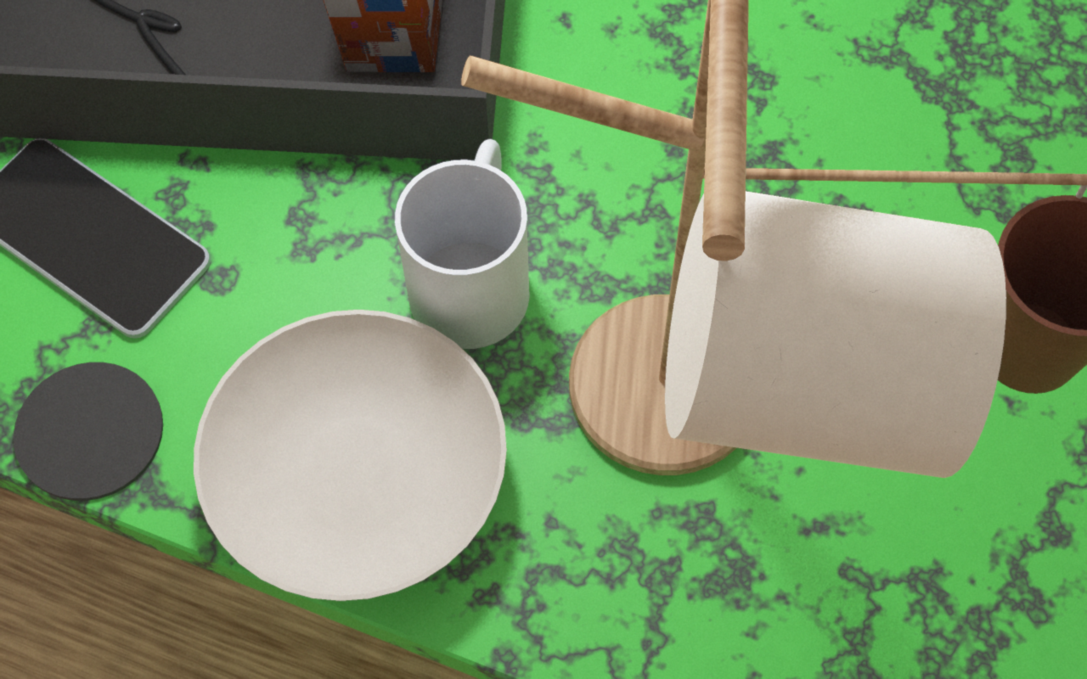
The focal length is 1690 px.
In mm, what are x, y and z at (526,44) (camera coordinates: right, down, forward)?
(-12, -200, 1148)

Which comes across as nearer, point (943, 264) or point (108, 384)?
point (943, 264)

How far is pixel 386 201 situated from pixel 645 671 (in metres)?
0.348

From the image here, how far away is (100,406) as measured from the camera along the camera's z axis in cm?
103.0

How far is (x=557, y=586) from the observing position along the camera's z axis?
3.224ft

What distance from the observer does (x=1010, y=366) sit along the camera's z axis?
2.729 feet

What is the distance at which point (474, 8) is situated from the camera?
1.158 m

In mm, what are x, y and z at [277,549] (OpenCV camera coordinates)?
(-154, 121, 976)

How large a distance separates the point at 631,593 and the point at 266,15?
1.556 feet

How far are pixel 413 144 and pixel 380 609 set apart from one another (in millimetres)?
306

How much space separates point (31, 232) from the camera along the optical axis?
107.8 cm

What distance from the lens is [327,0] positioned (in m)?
1.065

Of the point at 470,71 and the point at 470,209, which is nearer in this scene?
the point at 470,71

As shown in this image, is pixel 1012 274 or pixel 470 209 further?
pixel 470 209

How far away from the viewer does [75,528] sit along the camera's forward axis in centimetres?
189.1

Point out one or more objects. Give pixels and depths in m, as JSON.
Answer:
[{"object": "cup", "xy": [1048, 289], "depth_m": 0.858}, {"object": "mug", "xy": [465, 236], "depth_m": 1.070}]

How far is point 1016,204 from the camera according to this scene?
1.091 m

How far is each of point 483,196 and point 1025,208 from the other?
0.347 metres
